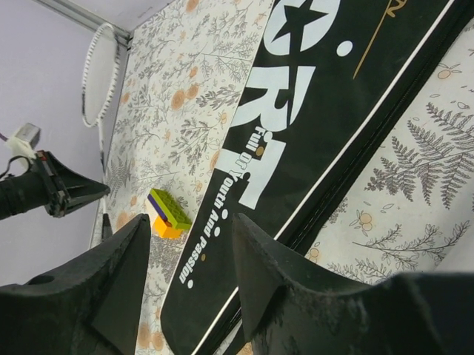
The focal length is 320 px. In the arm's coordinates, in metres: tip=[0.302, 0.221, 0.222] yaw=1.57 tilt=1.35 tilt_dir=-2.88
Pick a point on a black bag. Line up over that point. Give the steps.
Black bag: at (351, 53)
Where the gripper would land: (378, 256)
Error right in the image ≈ 0.023 m (as if seen from straight overhead; perspective puts the point's pixel left of the landing spot)
Error up in the image ≈ 0.196 m
Image right, in the arm's axes = (cos(yaw), sin(yaw)) = (cos(1.57), sin(1.57)) = (0.001, 1.000)
Image up, in the arm's axes = (-sin(yaw), cos(yaw)) = (-1.000, 0.001)
Move = error right × image right + error up × image up = 0.023 × (0.001, 1.000) + 0.196 × (-1.000, 0.001) = (-0.196, 0.023) m
New position = tip + move = (0.302, 0.221) + (-0.196, 0.023) = (0.106, 0.244) m
Length of the move = √((-0.196)² + 0.023²) = 0.197 m
Lined up before moving (within 0.02 m)? 0.197 ≥ 0.02, so no
